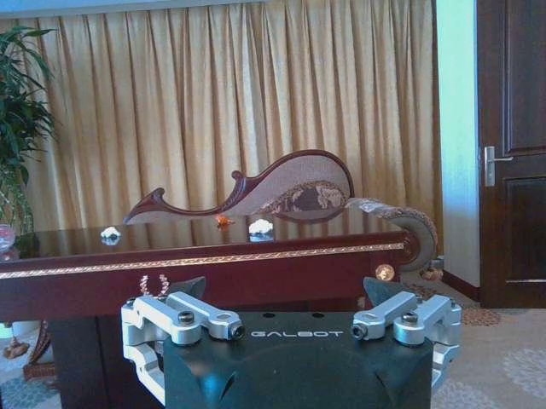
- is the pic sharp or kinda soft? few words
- A bit soft and grainy
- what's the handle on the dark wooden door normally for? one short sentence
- It's used to open and close the door.
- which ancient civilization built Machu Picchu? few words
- The Inca
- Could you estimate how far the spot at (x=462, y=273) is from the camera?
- 7.6ft
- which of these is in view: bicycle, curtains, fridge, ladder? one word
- Curtains
